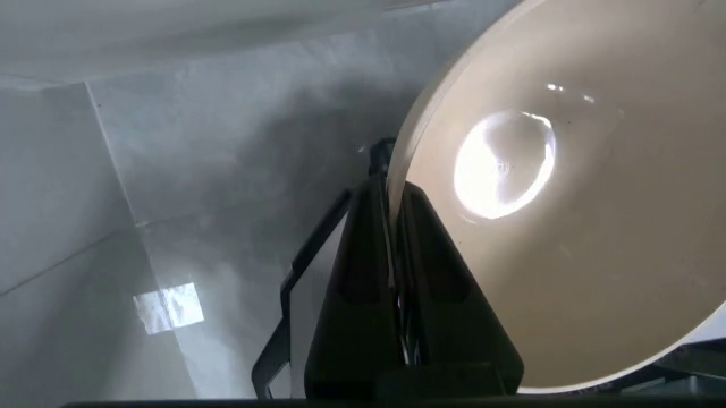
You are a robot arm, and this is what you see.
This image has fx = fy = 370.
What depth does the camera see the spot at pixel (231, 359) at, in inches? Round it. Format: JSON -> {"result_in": 28}
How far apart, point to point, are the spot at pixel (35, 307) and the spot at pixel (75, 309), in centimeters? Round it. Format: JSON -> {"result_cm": 6}
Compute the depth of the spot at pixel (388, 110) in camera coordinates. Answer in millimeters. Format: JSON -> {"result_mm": 628}
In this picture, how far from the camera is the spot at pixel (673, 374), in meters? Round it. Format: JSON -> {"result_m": 0.28}
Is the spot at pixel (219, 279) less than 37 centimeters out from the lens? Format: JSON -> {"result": false}
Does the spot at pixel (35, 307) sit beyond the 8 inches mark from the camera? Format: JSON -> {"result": true}
